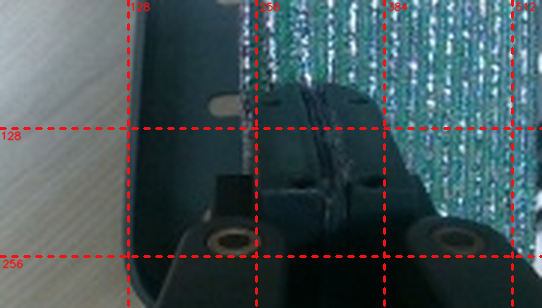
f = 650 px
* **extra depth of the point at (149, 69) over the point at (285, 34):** 9.6 cm
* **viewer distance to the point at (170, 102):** 22.6 cm
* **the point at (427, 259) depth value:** 7.3 cm
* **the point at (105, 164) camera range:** 22.5 cm
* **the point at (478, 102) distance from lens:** 16.4 cm
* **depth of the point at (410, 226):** 8.3 cm
